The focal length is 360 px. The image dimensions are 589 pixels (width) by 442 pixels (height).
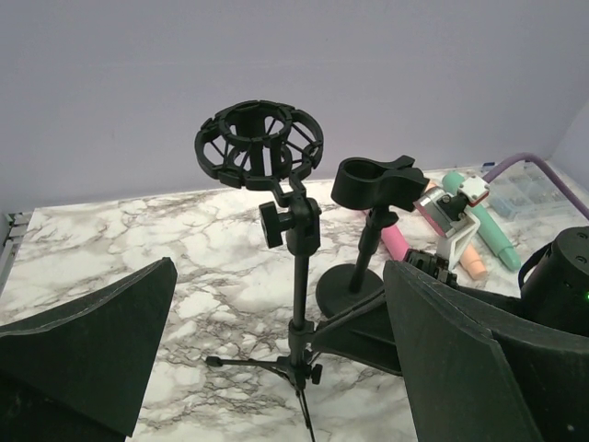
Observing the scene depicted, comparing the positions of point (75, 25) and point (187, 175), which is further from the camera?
point (187, 175)

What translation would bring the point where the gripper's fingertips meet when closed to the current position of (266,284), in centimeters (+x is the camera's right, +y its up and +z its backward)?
(-4.0, -7.2, -40.1)

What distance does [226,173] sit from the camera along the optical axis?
0.247m

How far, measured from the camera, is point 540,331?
76 mm

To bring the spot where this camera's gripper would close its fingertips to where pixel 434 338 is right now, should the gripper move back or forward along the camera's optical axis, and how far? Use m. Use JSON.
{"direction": "back", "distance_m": 0.052}

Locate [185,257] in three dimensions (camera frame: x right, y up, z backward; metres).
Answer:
(-0.178, -0.051, -0.576)

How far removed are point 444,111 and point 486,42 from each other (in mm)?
134

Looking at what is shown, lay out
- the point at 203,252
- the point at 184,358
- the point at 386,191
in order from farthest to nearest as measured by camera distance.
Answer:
the point at 203,252
the point at 184,358
the point at 386,191

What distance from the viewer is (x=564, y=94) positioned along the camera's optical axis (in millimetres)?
763

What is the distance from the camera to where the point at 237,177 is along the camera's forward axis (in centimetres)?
24.5

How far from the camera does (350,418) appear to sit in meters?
0.423

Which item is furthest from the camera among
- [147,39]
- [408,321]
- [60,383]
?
[147,39]

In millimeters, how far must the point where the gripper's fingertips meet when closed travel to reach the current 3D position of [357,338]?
182

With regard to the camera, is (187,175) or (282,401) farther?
(187,175)

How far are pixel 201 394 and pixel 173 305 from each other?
13.6 cm

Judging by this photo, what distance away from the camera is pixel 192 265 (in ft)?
1.854

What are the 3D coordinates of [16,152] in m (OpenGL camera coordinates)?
(-0.444, 0.116, -0.564)

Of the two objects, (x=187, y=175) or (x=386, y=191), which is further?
(x=187, y=175)

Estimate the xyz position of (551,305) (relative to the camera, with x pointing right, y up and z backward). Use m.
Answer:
(0.178, -0.056, -0.249)

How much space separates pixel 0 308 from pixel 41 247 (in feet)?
0.365

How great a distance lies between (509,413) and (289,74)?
0.596 metres

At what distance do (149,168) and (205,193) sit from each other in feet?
0.357

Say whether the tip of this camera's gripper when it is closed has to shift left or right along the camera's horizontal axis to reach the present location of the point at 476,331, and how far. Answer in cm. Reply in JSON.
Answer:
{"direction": "right", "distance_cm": 4.5}

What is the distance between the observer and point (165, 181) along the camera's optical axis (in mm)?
673

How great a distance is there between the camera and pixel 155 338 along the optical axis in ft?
0.423

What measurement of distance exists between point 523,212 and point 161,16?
73.3 centimetres

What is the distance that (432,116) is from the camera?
2.345ft
